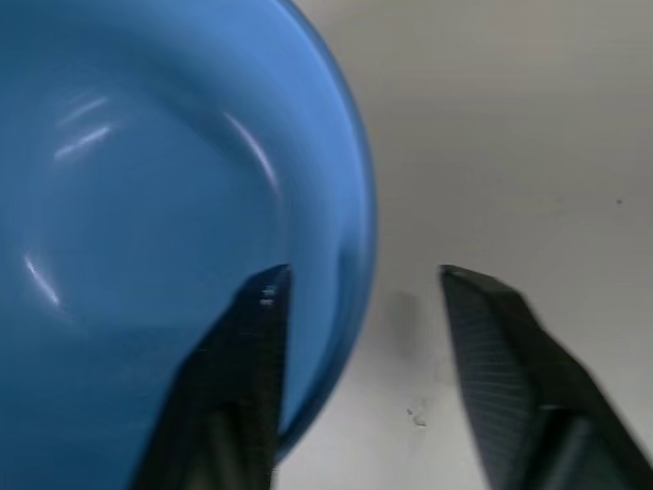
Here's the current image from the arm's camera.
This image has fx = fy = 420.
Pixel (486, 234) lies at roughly 113 mm from the camera.
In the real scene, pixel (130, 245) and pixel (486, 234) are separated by 104 mm, point to point.
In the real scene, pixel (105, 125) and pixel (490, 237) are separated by 121 mm, point to point.
